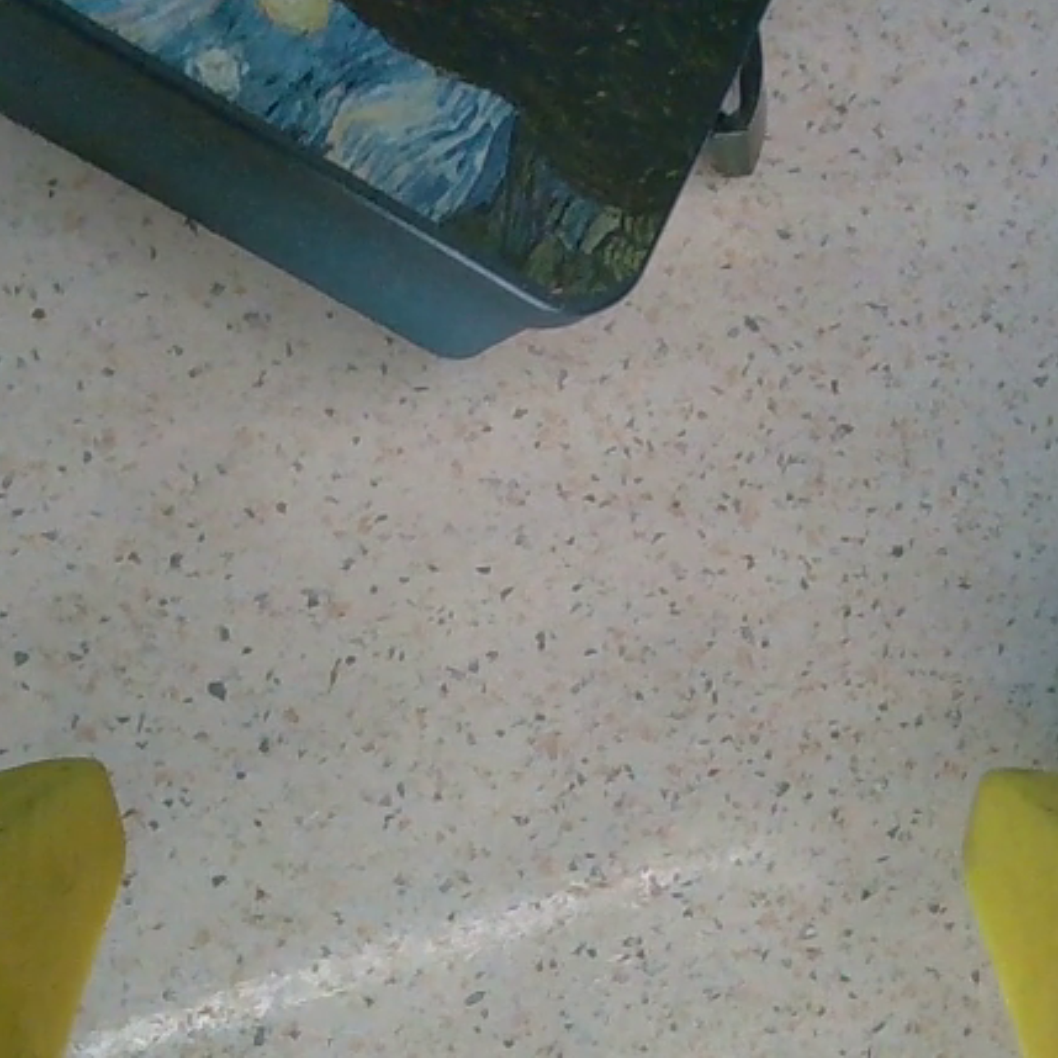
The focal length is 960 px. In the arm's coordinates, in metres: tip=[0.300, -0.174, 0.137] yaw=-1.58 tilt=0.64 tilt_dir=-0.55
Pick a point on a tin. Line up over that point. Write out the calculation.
Tin: pixel (356, 23)
Where the gripper would land: (339, 653)
Offset right in the image ≈ -0.010 m
Offset up in the image ≈ 0.103 m
Image right, in the arm's axes = (cos(yaw), sin(yaw)) = (cos(-1.58), sin(-1.58)) = (-0.009, -1.000)
Image up, in the arm's axes = (-sin(yaw), cos(yaw)) = (1.000, -0.009)
Move = offset right × image right + offset up × image up = -0.010 × (-0.009, -1.000) + 0.103 × (1.000, -0.009) = (0.103, 0.009) m
Goal = tip + move = (0.300, -0.174) + (0.103, 0.009) = (0.403, -0.165) m
Length of the move = √(0.103² + 0.009²) = 0.103 m
Already lined up (within 0.02 m)? 0.103 ≥ 0.02, so no
